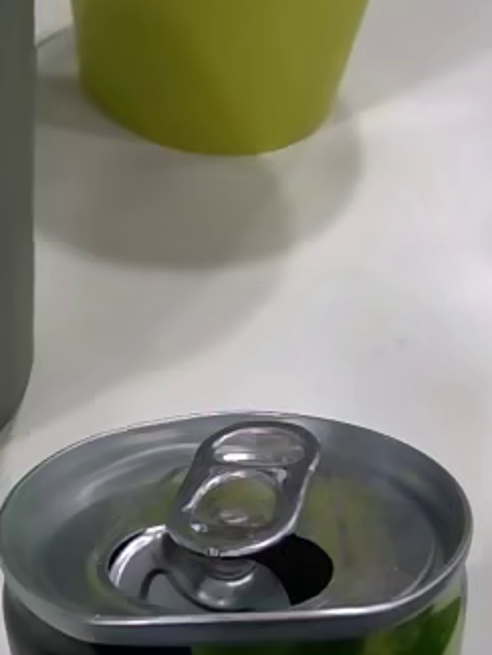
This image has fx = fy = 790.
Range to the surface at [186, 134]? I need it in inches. 18.0
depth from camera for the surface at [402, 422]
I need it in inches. 14.1
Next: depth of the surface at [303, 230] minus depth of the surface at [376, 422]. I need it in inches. 3.1
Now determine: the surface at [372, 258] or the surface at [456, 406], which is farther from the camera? surface at [372, 258]
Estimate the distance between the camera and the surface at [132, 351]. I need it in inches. 14.4
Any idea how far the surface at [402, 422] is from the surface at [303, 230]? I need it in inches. 5.0
